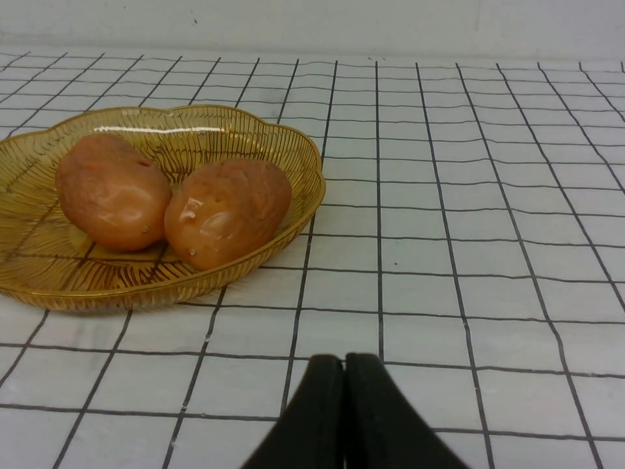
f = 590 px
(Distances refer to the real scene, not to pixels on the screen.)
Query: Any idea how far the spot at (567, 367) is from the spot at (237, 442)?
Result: 17.5 centimeters
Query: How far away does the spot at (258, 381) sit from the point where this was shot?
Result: 30.3 centimeters
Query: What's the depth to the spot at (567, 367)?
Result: 30.9 centimeters
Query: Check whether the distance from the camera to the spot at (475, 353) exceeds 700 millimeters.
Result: nope
